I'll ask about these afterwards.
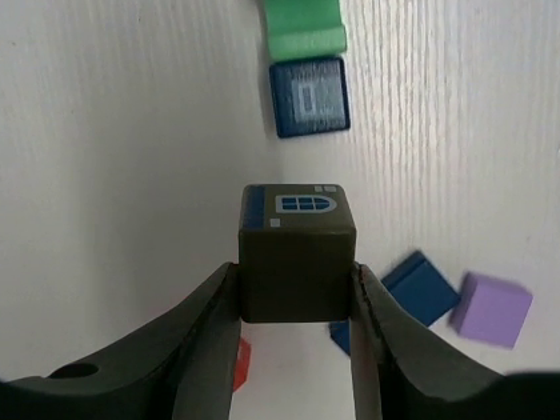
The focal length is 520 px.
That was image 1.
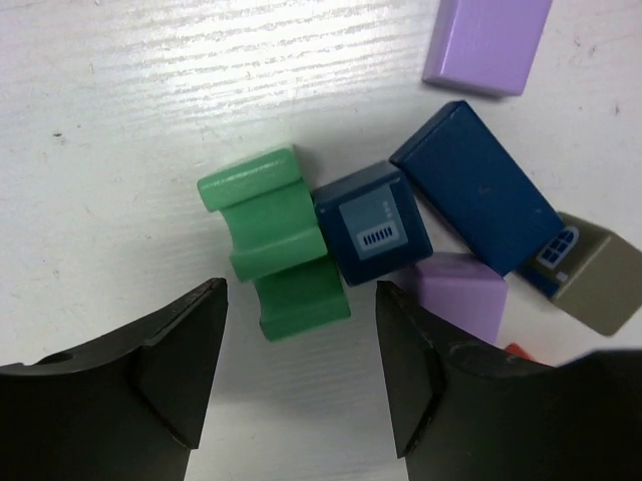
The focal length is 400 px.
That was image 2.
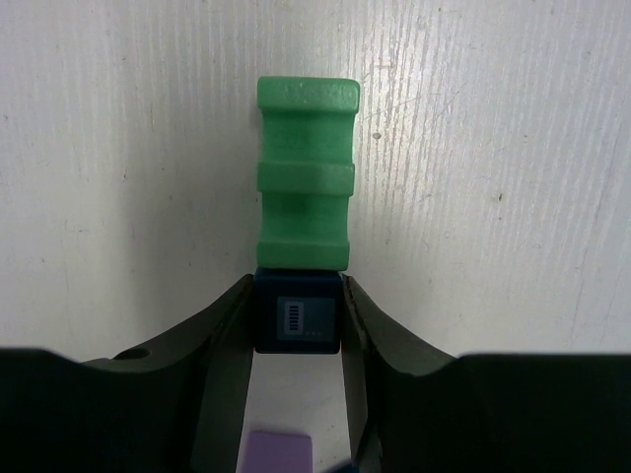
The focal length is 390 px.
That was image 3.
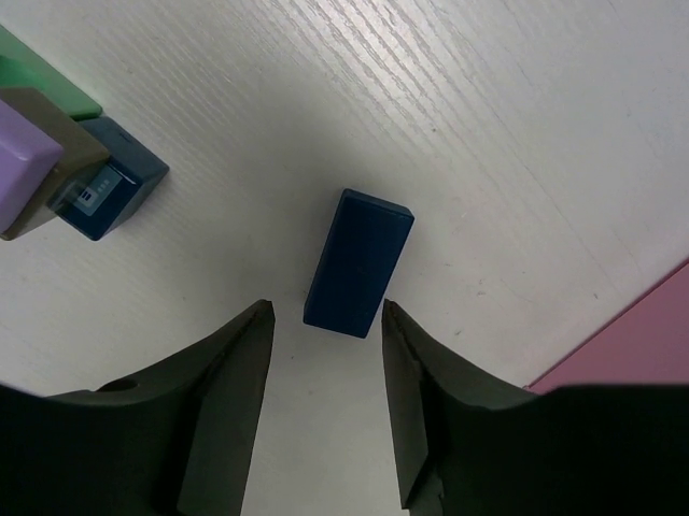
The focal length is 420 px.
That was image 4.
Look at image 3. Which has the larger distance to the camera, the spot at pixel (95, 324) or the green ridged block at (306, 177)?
the spot at pixel (95, 324)
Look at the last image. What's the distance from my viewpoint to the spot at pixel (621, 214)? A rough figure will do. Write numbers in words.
nineteen centimetres
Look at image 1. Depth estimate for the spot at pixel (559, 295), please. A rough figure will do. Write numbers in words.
twenty-five centimetres
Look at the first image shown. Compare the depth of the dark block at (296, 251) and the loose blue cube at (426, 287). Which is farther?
the loose blue cube
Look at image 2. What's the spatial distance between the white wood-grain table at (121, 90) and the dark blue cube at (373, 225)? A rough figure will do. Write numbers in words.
ten centimetres
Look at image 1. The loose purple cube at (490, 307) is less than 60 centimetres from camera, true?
yes
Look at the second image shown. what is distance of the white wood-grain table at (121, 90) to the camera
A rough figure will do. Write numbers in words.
thirteen centimetres
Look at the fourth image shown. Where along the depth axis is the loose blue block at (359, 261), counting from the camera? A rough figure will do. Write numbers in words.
seventeen centimetres
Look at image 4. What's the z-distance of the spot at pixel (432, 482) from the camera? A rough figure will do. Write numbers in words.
seven centimetres
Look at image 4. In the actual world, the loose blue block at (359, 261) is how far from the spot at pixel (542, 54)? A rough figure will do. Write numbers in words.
eleven centimetres
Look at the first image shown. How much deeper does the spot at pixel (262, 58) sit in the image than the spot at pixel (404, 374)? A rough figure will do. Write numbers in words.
sixteen centimetres
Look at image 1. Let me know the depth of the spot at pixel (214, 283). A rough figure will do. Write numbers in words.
thirteen centimetres
